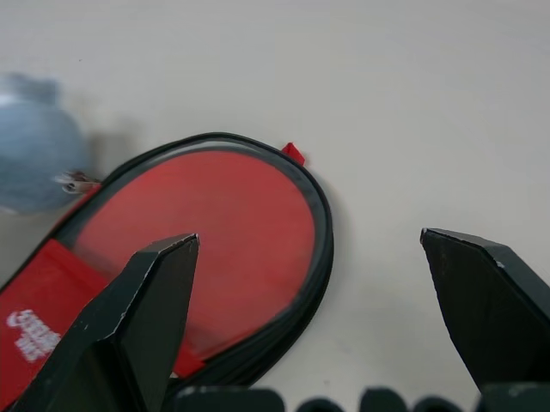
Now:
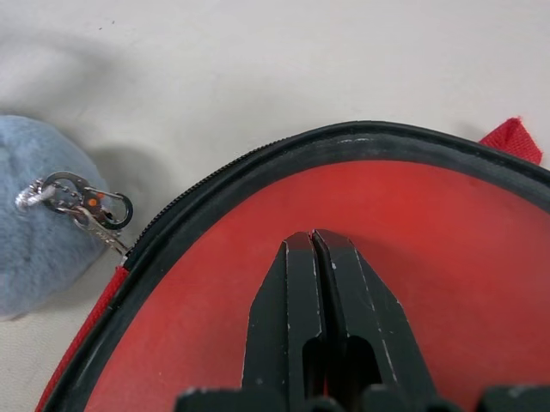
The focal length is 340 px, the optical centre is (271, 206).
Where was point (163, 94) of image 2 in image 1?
[110, 113]
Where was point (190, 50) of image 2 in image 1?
[130, 87]
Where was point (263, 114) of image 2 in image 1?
[165, 131]
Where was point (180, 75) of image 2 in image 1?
[121, 102]
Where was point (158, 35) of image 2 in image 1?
[112, 74]
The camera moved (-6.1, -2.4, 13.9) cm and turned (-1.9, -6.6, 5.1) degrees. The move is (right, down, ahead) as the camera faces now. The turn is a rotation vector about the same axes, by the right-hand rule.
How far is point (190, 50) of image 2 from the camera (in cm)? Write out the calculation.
Match in image 1: (130, 87)
Lens distortion: small
With the camera's turn undone = (130, 87) rotated by (1.9, 6.6, -5.1) degrees = (163, 90)
Parallax in y = 90 - 50 = 40 px
Pixels from centre = 90 - 206 = -116 px
Depth = (focal length × move down - pixels from centre × move ahead) / parallax = (340 × (-2.4) - (-116) × 13.9) / 40 = (-816 - (-1612.4)) / 40 = 796.4 / 40 = 19.9 cm
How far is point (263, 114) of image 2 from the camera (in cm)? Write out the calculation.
Match in image 1: (165, 131)
Lens distortion: small
With the camera's turn undone = (165, 131) rotated by (1.9, 6.6, -5.1) degrees = (199, 129)
Parallax in x = 199 - 263 = -64 px
Pixels from centre = 199 - 271 = -72 px
Depth = (focal length × move right - pixels from centre × move ahead) / parallax = (340 × (-6.1) - (-72) × 13.9) / (-64) = (-2074 - (-1000.8)) / (-64) = -1073.2 / (-64) = 16.8 cm
